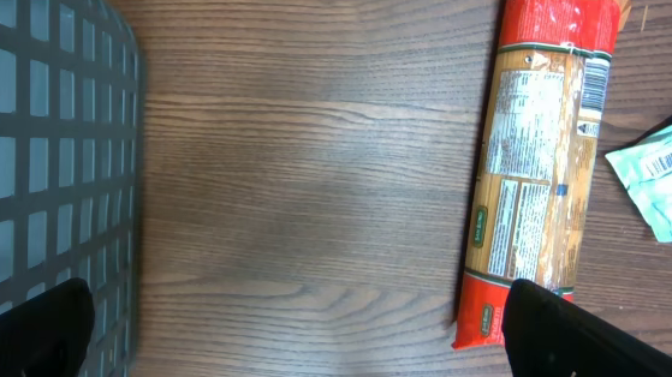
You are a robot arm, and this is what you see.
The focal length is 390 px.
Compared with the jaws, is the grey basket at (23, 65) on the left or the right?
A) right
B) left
B

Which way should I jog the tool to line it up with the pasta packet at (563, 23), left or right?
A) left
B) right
B

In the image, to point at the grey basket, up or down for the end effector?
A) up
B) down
A

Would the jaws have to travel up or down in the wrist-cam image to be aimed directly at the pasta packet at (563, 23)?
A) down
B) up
B

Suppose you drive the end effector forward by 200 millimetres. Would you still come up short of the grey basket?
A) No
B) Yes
A

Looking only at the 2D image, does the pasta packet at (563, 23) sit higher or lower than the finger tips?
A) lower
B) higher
B

